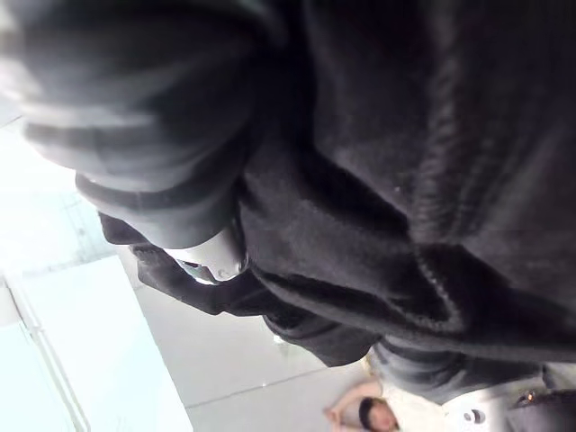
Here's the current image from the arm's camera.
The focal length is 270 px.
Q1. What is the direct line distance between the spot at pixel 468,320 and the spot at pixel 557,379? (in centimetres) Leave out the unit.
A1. 14.8

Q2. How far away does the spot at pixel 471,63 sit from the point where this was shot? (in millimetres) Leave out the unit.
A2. 41

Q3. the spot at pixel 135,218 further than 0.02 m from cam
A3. yes

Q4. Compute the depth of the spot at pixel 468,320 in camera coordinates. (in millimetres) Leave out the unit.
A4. 67

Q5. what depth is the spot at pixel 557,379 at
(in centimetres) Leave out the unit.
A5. 14.6

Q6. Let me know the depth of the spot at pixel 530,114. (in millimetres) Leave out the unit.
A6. 42

